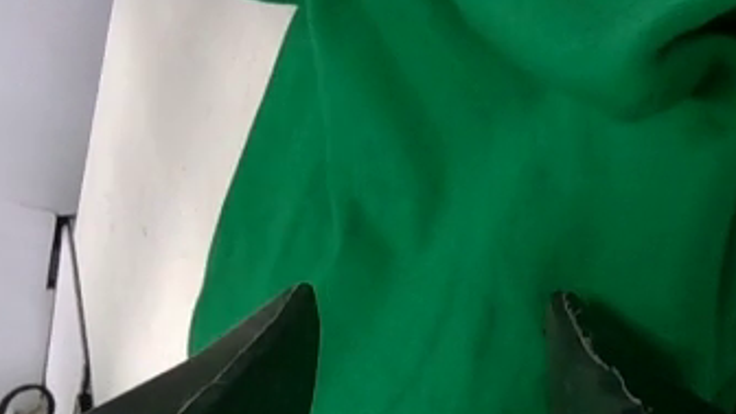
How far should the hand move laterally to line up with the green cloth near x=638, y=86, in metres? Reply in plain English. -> 0.030 metres to the right, more or less.
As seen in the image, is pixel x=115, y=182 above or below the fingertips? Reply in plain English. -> Pixel x=115, y=182 appears above the fingertips in the image.
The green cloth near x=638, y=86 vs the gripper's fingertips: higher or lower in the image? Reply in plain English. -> In the image, the green cloth near x=638, y=86 appears higher than the gripper's fingertips.
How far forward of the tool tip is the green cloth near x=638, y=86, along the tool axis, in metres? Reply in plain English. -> It's 0.007 metres.
